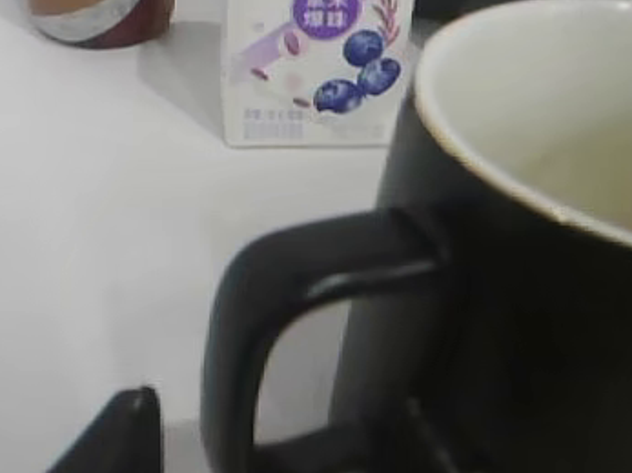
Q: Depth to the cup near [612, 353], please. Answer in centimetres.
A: 11 centimetres.
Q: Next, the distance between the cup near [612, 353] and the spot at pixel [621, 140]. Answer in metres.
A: 0.07 metres.
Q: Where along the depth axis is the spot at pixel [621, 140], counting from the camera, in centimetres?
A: 17 centimetres.
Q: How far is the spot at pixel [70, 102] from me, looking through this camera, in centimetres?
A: 30 centimetres.
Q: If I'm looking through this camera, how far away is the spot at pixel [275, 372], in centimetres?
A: 20 centimetres.
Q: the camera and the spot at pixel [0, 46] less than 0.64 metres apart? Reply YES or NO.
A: YES.
